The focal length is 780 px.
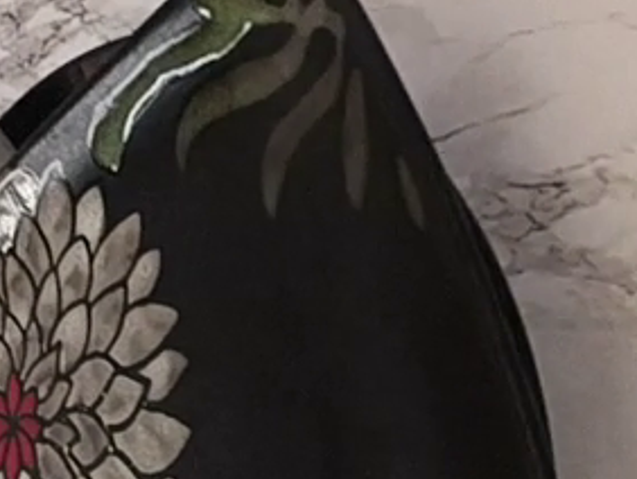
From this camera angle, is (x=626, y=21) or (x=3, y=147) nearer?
(x=626, y=21)

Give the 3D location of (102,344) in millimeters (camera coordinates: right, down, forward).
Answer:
(-50, 24, 174)

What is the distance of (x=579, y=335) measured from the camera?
16.1 centimetres

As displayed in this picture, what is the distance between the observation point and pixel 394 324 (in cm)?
11.4

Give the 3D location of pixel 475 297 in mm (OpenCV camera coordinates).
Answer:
(23, 8, 112)

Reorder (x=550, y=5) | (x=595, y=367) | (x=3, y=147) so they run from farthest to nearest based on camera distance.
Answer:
(x=3, y=147)
(x=550, y=5)
(x=595, y=367)

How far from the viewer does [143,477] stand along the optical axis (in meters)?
0.157

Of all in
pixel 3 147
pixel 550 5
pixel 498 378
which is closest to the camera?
pixel 498 378

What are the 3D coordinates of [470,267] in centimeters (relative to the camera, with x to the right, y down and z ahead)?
(2.2, 0.4, 11.3)

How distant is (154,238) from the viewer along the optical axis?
0.166 metres

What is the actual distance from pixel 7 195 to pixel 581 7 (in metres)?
0.155

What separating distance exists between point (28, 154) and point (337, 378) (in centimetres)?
11.9

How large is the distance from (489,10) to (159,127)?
87 millimetres

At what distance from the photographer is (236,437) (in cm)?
13.9

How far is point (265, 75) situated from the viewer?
143mm

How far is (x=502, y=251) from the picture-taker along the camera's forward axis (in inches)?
6.85

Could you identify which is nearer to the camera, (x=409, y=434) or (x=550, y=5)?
(x=409, y=434)

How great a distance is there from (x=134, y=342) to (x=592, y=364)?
0.099 metres

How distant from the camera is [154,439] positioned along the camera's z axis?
0.513ft

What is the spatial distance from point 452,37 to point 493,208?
0.154 feet

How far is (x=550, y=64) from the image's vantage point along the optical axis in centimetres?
17.6

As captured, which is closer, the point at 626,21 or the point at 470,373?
the point at 470,373
